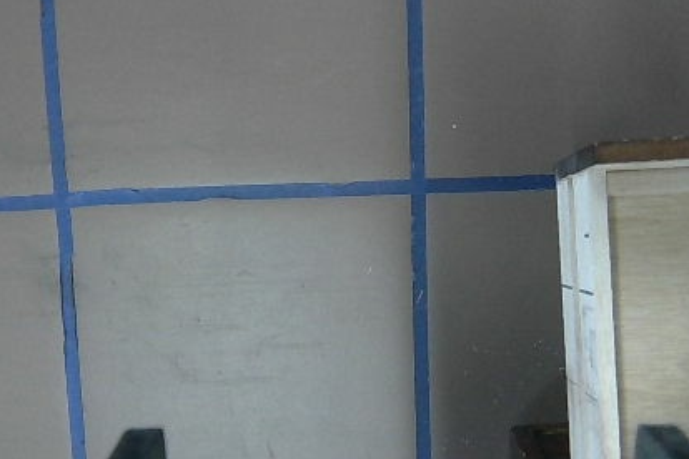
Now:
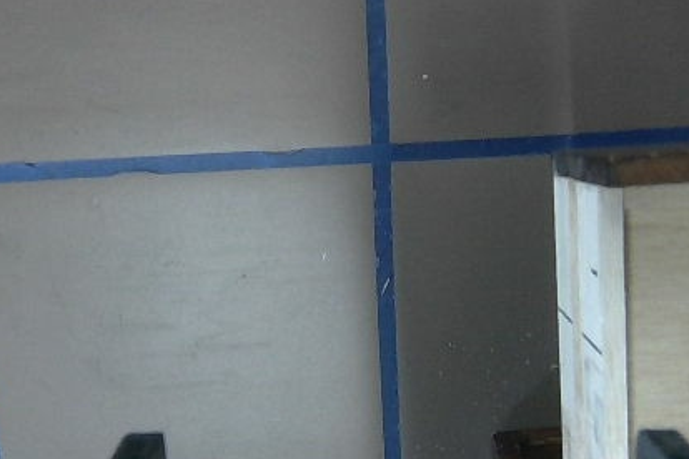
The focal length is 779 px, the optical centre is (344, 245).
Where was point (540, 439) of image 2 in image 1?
[551, 430]
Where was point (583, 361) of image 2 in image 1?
[581, 312]
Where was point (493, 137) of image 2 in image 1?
[509, 173]
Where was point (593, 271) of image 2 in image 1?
[586, 235]
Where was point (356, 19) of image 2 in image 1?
[401, 79]
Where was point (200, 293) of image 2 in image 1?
[266, 300]
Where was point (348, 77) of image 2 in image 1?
[393, 124]
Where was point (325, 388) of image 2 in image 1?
[367, 385]
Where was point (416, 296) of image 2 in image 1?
[446, 306]
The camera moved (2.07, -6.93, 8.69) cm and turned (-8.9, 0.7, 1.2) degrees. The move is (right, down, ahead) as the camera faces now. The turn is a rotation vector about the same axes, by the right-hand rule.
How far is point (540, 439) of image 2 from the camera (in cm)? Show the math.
Match in image 1: (551, 430)
Lens distortion: small
Without the rotation = (551, 430) rotated by (8.9, -0.7, -1.2) degrees = (539, 301)
Disparity in y = 301 − 439 = -138 px
Pixels from centre = 301 − 245 = 56 px
Depth = (focal length × move down − pixels from centre × move ahead) ÷ disparity = (779 × (-6.93) − 56 × 8.69) ÷ (-138) = (-5398.47 − 486.64) ÷ (-138) = -5885.11 ÷ (-138) = 42.6 cm
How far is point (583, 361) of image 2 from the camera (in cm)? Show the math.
Match in image 1: (581, 312)
Lens distortion: small
Without the rotation = (581, 312) rotated by (8.9, -0.7, -1.2) degrees = (571, 186)
Disparity in y = 186 − 361 = -175 px
Pixels from centre = 186 − 245 = -59 px
Depth = (focal length × move down − pixels from centre × move ahead) ÷ disparity = (779 × (-6.93) − (-59) × 8.69) ÷ (-175) = (-5398.47 − (-512.71)) ÷ (-175) = -4885.76 ÷ (-175) = 27.9 cm
